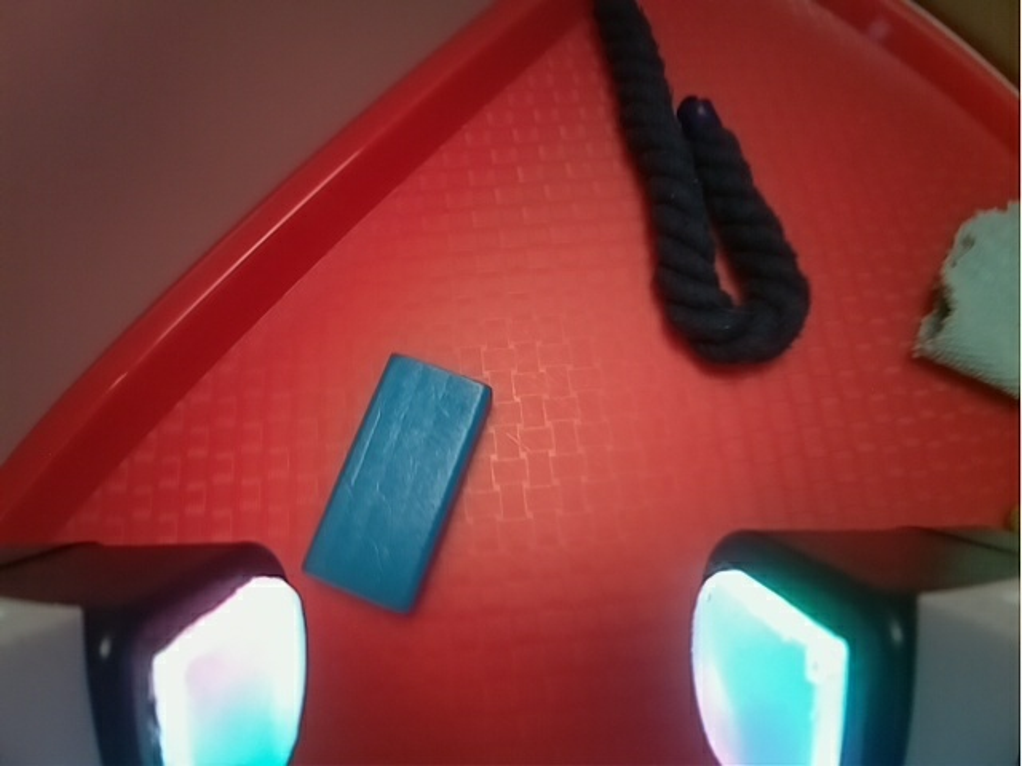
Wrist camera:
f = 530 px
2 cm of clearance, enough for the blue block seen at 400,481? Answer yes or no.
No.
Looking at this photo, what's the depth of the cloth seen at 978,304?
15.7 cm.
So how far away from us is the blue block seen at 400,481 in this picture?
13.8 cm.
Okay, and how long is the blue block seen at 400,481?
6.2 cm.
